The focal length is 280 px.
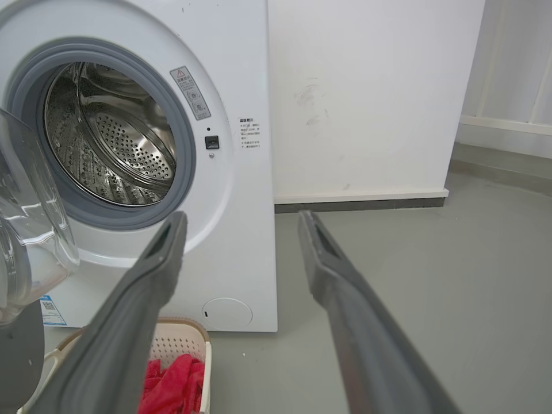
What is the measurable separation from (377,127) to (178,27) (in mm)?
834

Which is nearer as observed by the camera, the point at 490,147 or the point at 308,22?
the point at 308,22

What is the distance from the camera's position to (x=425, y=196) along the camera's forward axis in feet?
3.841

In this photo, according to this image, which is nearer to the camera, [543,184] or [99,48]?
[99,48]

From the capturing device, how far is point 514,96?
1.412 m

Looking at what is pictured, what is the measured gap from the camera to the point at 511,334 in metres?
0.708

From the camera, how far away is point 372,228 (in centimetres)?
109.3

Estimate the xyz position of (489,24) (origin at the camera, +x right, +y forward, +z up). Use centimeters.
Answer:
(91.3, 129.2, 78.5)

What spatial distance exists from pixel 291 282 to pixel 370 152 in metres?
0.565

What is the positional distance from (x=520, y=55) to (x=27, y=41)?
1.785 meters

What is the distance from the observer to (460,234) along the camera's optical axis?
3.428ft

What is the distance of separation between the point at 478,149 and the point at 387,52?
0.938 m

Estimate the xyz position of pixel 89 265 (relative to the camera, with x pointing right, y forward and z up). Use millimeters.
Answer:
(-397, 560, -126)

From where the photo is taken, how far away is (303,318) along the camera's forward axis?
0.746 metres

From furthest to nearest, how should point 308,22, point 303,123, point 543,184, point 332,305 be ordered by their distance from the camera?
point 543,184, point 303,123, point 308,22, point 332,305

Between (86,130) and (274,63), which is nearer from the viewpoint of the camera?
(86,130)

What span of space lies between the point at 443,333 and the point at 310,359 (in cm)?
32.0

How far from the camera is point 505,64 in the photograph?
1.362 m

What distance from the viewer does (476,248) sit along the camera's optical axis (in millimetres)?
978

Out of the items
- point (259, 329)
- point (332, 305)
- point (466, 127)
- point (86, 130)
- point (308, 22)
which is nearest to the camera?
point (332, 305)

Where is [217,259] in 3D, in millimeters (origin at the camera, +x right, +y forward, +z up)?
(-117, 560, -105)

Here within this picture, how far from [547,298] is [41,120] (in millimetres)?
1254

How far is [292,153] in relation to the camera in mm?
1081
